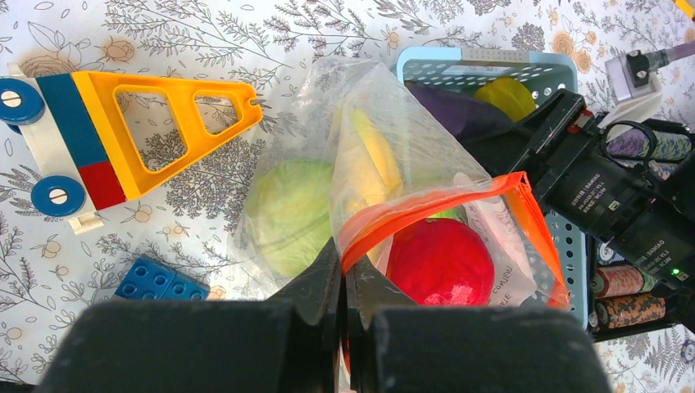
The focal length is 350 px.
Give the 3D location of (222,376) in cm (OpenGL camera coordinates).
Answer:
(-1.1, -1.5, -3.0)

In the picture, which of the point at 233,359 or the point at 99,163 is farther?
the point at 99,163

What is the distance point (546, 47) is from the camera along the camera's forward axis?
452 millimetres

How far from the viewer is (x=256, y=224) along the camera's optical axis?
0.272m

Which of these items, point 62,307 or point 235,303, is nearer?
point 235,303

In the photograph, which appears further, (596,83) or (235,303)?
(596,83)

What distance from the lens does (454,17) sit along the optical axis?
39.9cm

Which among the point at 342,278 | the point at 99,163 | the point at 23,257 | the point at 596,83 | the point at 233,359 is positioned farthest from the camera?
the point at 596,83

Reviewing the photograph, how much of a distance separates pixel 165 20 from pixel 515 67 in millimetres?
325

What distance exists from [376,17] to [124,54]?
0.238 m

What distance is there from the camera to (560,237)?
39.1 centimetres

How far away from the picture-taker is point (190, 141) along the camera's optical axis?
28.1 centimetres

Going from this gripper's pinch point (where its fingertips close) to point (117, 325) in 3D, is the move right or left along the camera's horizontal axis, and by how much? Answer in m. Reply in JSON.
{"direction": "left", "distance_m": 0.020}

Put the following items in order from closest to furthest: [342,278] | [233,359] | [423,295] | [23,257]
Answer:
[233,359], [342,278], [423,295], [23,257]

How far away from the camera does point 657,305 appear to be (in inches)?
19.36

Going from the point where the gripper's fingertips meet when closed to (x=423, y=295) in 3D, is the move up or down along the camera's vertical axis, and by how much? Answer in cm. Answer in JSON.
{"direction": "down", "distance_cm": 3.5}

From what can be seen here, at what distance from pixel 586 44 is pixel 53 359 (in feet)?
2.012

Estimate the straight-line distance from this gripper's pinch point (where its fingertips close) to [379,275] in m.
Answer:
0.049

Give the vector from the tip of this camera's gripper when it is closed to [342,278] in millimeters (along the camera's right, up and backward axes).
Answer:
(0, -4, 46)

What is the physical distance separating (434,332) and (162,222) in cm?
31.6

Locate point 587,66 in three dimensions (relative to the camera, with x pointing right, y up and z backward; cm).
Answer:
(32.8, 18.5, -48.1)

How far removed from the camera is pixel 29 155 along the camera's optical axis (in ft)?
0.873

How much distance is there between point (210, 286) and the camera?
0.316 meters

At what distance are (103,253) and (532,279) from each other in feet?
1.033

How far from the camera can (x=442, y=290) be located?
197 millimetres

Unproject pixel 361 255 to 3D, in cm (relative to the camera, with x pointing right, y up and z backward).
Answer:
(0.4, -1.7, -11.2)

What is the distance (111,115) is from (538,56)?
0.371 metres
